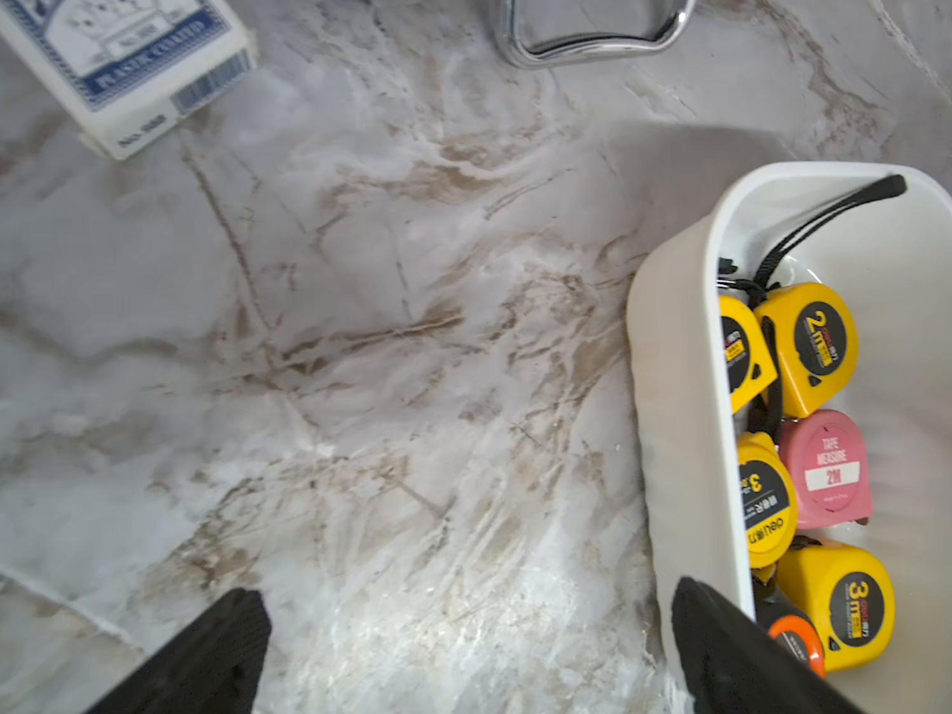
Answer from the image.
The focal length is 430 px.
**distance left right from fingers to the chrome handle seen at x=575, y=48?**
right by 2.0 inches

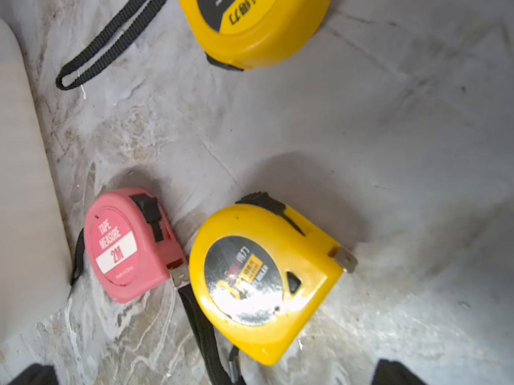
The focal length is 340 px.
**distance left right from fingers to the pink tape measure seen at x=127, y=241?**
left by 1.9 inches

